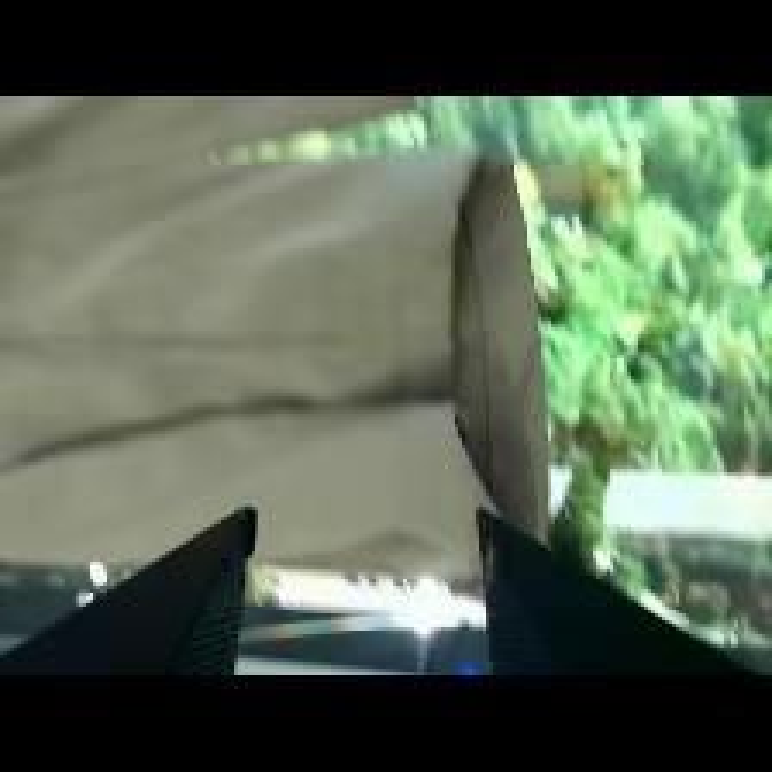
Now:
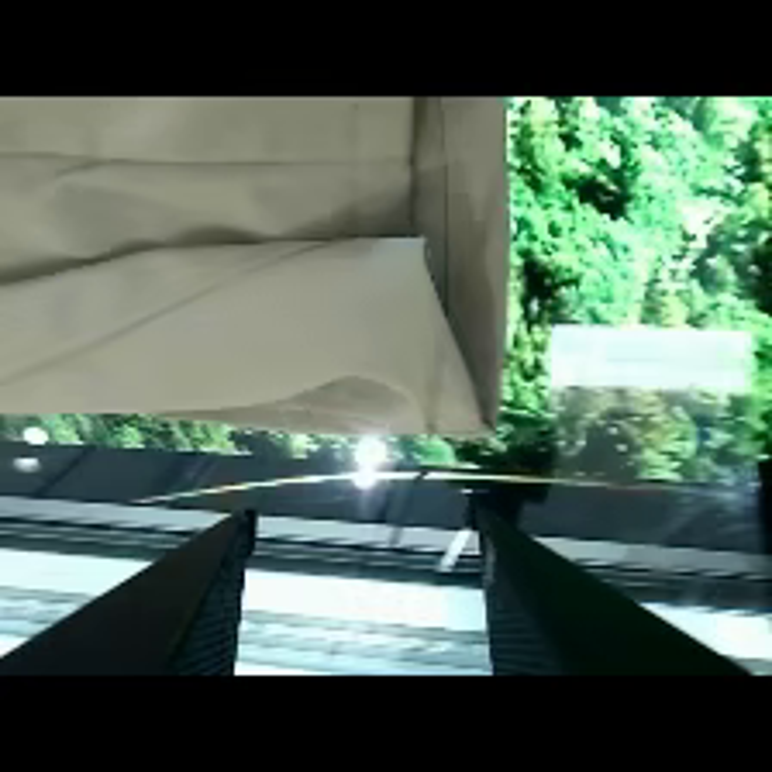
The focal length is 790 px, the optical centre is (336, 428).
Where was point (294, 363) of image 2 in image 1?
[348, 515]
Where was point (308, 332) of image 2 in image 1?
[360, 487]
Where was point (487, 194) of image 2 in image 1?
[523, 361]
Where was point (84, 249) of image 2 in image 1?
[160, 413]
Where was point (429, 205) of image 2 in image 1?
[470, 370]
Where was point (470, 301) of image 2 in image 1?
[512, 457]
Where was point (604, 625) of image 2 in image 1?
on the gripper
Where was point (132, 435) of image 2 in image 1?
hidden
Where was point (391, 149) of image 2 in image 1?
[433, 324]
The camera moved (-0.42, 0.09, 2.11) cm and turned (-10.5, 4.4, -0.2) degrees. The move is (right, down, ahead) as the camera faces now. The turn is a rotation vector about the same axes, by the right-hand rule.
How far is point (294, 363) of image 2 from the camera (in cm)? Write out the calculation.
In image 1: (348, 515)
Lens distortion: small
Corrected for the turn = (348, 515) rotated by (10.5, -4.4, 0.2) degrees = (287, 370)
Shift in x = 287 - 294 = -7 px, too small to triangulate
Estimated depth ≈ 30.0 cm
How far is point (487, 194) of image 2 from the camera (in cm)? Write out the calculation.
In image 1: (523, 361)
Lens distortion: small
Corrected for the turn = (523, 361) rotated by (10.5, -4.4, 0.2) degrees = (465, 214)
Shift in x = 465 - 487 = -22 px
Pixels from centre = 465 - 336 = 129 px
Depth = (focal length · move right - pixels from centre · move ahead) / shift = (790 · (-0.42) - 129 · 2.11) / (-22) = (-331.8 - 272.19) / (-22) = -603.99 / (-22) = 27.5 cm
